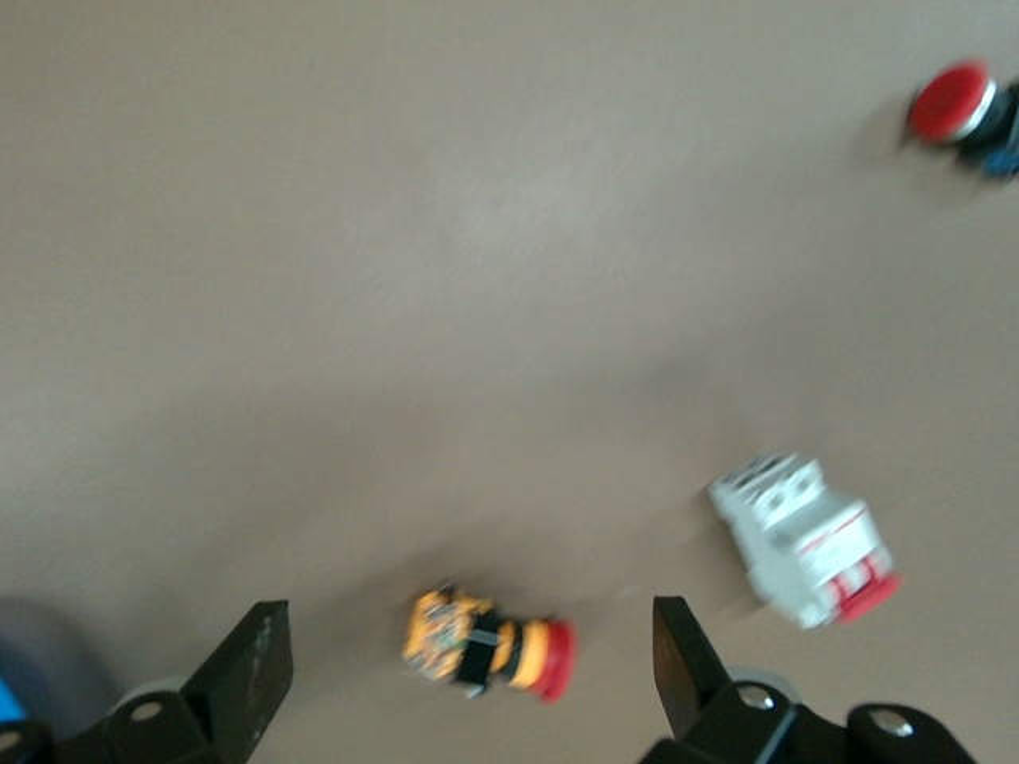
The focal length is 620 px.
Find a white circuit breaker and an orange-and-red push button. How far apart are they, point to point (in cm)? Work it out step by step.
White circuit breaker: at (803, 537), depth ≈ 27.8 cm
Orange-and-red push button: at (488, 642), depth ≈ 28.5 cm
Difference across the image ≈ 15.2 cm
Depth difference = 28.5 - 27.8 = 0.7 cm
Straight-line distance = sqrt(difference across the image^2 + depth difference^2) = sqrt(15.2^2 + 0.7^2) = 15.2 cm
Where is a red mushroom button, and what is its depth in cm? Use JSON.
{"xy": [957, 105], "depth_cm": 31.5}
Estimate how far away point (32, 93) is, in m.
0.256
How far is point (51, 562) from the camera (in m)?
0.271
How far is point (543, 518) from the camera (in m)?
0.316
